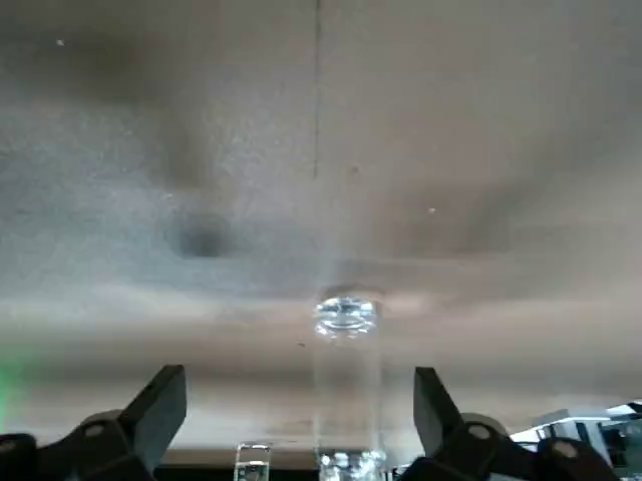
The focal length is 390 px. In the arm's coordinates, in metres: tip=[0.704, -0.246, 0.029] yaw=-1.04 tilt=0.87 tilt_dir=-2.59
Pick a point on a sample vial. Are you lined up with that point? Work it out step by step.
Sample vial: pixel (346, 385)
Where the gripper would land, going straight down: (302, 306)
Offset right in the picture ~ 0.019 m
Offset up in the picture ~ -0.029 m
Picture right, in the arm's axes = (cos(yaw), sin(yaw)) = (cos(-1.04), sin(-1.04)) = (0.506, -0.862)
Picture up, in the arm's axes = (-sin(yaw), cos(yaw)) = (0.862, 0.506)
Move = offset right * picture right + offset up * picture up = 0.019 * (0.506, -0.862) + (-0.029) * (0.862, 0.506) = (-0.015, -0.031) m
New position = tip + move = (0.704, -0.246) + (-0.015, -0.031) = (0.689, -0.277) m
Distance to move = sqrt((-0.015)**2 + (-0.031)**2) = 0.034 m
Lined up (within 0.02 m)? 0.034 >= 0.02, so no
